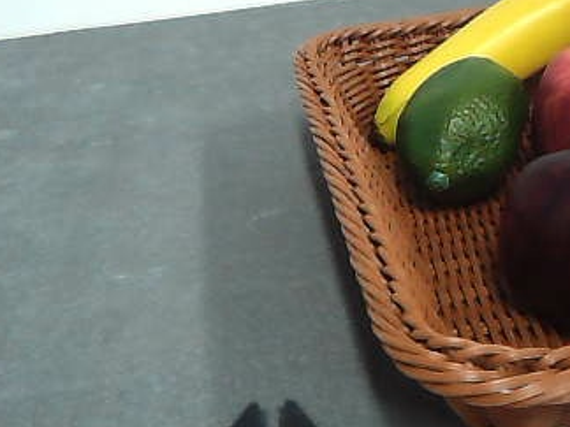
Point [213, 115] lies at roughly 0.522m from the camera.
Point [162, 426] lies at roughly 0.287m from the camera.
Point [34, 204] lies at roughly 0.440m from the camera.
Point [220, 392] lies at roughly 0.298m from the camera.
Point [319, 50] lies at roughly 0.434m from the camera.
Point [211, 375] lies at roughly 0.308m from the camera.
